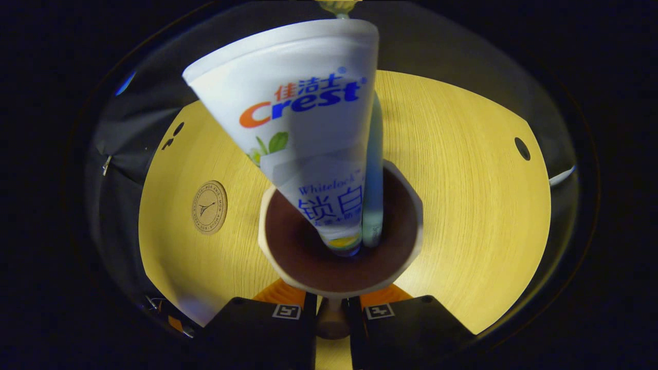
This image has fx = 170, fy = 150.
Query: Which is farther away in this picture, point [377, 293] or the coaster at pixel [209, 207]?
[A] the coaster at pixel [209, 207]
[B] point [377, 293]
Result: [A] the coaster at pixel [209, 207]
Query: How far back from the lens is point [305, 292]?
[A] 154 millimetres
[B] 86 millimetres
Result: [B] 86 millimetres
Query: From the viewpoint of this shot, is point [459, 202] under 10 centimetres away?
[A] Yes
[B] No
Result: [B] No
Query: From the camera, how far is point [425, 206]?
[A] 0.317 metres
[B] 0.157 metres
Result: [B] 0.157 metres
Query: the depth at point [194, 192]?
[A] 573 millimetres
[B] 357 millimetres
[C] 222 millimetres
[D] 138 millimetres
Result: [C] 222 millimetres
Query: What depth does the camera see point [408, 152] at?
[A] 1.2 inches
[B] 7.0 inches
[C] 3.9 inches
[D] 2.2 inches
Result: [B] 7.0 inches
